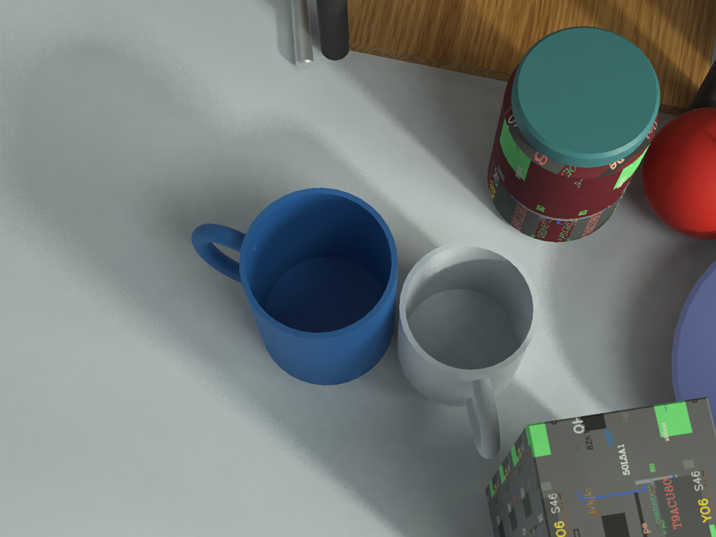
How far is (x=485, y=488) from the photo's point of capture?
671 millimetres

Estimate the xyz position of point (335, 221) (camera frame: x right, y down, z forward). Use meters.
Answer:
(-0.012, -0.025, 0.652)

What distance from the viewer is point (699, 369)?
2.211 feet

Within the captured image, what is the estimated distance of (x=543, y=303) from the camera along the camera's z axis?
2.318 ft

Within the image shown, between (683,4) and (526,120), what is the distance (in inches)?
8.10

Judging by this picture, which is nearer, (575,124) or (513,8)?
(575,124)

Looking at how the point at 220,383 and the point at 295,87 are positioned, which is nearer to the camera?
the point at 220,383

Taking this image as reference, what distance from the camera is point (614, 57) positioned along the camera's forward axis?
2.015 ft

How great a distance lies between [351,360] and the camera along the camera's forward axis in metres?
0.649

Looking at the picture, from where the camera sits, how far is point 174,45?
29.95 inches

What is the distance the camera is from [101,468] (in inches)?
26.86

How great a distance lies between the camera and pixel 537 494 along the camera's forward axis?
48.4cm

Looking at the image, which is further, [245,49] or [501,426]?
[245,49]

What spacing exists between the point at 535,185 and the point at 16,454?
32.3 cm

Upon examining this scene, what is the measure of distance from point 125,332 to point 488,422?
0.730 feet

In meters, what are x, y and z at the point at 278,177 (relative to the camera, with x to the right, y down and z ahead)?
(-0.048, -0.055, 0.733)

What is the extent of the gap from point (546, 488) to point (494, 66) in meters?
0.335

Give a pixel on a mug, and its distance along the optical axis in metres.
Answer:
(314, 281), 0.709 metres
